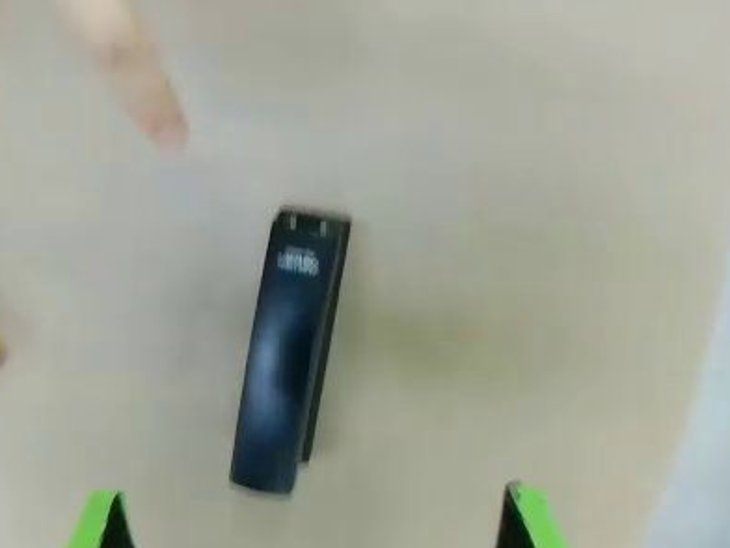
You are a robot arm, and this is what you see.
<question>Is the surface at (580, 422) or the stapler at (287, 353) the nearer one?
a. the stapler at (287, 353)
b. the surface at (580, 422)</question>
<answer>a.</answer>
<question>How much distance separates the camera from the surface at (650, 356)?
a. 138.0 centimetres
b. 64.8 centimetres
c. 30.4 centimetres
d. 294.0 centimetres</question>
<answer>c.</answer>
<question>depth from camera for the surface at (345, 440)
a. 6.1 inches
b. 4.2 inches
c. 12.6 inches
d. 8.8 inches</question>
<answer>c.</answer>
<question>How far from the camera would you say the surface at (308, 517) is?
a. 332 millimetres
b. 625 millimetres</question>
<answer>a.</answer>
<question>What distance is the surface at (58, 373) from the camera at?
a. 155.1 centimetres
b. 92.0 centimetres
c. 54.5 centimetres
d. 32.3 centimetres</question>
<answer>d.</answer>
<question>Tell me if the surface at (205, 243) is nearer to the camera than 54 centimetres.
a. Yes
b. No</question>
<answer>a.</answer>
